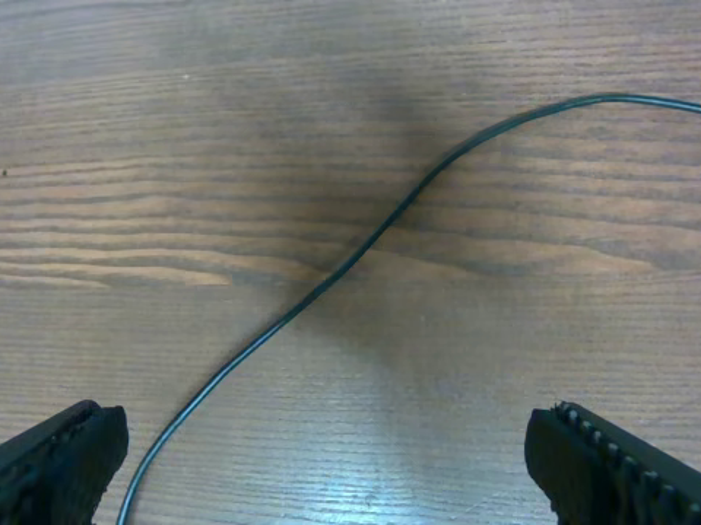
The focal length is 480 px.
How far does the spot at pixel x=73, y=201 lie from the point of view of this shot (centimetres)? Digits only.

28.4

How far does the camera sit from the spot at pixel x=443, y=264 (centimetres)? Digits only.

25.3

Depth of the spot at pixel x=548, y=64 from the viewer (centimetres)? Digits only.

27.4

